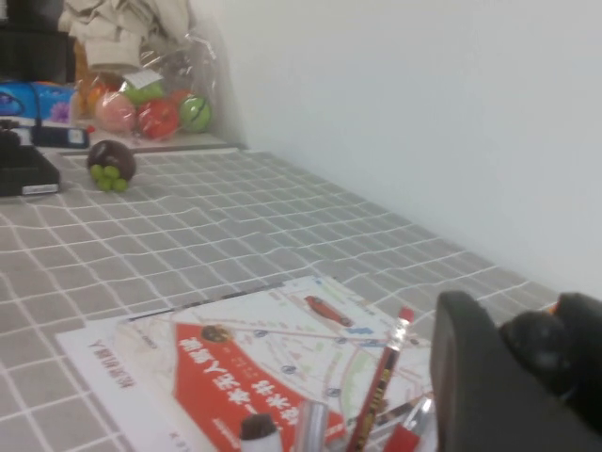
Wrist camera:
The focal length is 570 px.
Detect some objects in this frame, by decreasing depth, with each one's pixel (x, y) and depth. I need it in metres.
1. clear plastic fruit bag: [173, 93]; 1.231 m
2. red apple: [178, 96]; 1.214 m
3. green apple: [195, 112]; 1.208 m
4. green apple: [155, 90]; 1.148 m
5. red apple: [158, 119]; 1.111 m
6. beige cloth: [112, 34]; 1.105 m
7. blue tissue pack: [17, 99]; 0.946 m
8. black box: [23, 170]; 0.713 m
9. printed paper map: [212, 366]; 0.434 m
10. red pencil: [388, 360]; 0.257 m

